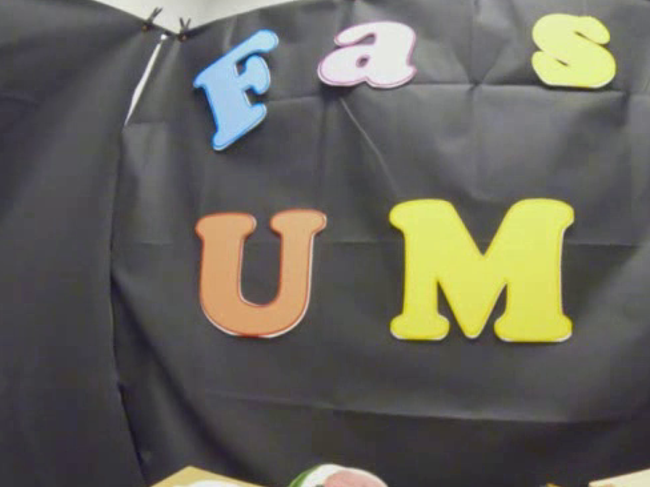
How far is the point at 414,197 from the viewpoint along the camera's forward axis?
2.758ft

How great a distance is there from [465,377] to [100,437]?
37.97 inches

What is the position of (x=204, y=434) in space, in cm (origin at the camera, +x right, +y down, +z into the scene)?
(-33.1, 51.0, 93.4)

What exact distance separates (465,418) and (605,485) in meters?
0.313

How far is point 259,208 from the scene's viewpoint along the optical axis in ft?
3.254

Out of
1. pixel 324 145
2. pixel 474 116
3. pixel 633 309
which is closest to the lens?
pixel 633 309

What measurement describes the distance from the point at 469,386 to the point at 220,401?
0.568m

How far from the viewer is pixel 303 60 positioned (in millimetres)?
1029

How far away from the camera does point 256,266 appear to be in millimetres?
960

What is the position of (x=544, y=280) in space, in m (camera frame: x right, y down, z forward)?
(0.398, 0.072, 0.711)

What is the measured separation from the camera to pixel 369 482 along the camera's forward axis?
59.2 centimetres

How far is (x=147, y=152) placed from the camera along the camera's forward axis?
112.3 cm

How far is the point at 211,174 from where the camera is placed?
107.1cm

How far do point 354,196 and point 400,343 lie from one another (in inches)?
14.19

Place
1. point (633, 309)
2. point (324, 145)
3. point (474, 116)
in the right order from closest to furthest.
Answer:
point (633, 309) < point (474, 116) < point (324, 145)

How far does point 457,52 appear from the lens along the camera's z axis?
862mm

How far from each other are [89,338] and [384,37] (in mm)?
1117

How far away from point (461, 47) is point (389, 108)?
243 millimetres

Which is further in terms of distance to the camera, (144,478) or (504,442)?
(144,478)

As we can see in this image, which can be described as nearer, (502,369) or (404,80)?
(502,369)

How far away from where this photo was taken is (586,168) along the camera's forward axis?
71.2 centimetres

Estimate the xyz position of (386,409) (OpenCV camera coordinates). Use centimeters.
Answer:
(10.8, 36.9, 77.5)

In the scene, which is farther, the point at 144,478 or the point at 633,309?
the point at 144,478
